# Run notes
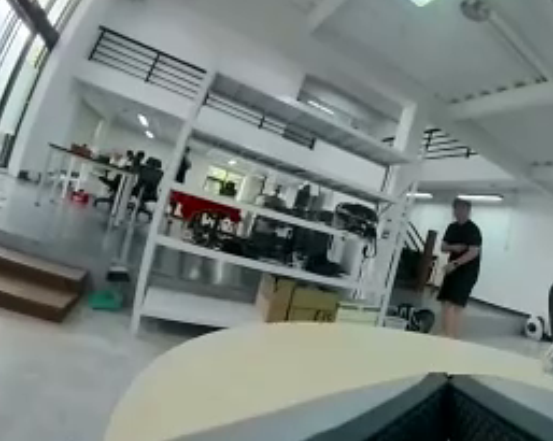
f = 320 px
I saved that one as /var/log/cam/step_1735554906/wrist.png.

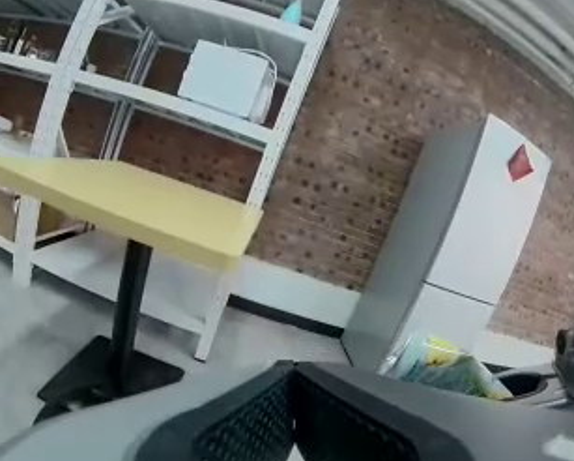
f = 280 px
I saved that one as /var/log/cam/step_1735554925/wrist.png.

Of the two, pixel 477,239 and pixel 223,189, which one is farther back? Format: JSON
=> {"answer": "pixel 223,189"}
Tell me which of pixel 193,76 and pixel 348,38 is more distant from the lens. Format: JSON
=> {"answer": "pixel 348,38"}
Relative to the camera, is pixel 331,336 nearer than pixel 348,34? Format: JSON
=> {"answer": false}
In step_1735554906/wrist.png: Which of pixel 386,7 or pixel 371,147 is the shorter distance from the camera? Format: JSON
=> {"answer": "pixel 386,7"}
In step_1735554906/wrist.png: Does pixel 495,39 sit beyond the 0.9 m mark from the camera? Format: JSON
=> {"answer": true}
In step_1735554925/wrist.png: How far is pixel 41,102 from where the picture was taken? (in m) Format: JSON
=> {"answer_m": 1.4}
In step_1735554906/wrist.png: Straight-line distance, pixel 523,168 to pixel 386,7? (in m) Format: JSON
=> {"answer_m": 3.1}
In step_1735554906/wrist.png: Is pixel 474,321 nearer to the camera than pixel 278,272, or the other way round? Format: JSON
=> {"answer": "pixel 278,272"}
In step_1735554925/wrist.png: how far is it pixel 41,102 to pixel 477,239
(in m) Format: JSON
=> {"answer_m": 2.7}
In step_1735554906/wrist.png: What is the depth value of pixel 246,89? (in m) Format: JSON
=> {"answer_m": 2.4}
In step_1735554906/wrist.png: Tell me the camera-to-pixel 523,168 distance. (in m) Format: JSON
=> {"answer_m": 3.6}
